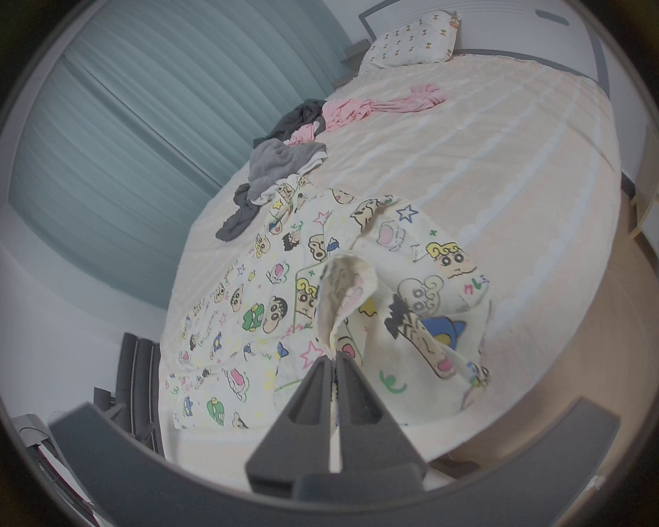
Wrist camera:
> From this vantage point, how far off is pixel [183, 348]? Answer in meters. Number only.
0.359
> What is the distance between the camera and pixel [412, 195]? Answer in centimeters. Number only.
21.2
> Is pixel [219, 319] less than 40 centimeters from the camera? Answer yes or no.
Yes
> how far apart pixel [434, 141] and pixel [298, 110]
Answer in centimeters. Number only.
52.4
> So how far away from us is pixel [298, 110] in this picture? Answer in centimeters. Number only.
50.7
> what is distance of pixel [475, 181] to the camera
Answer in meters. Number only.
0.167
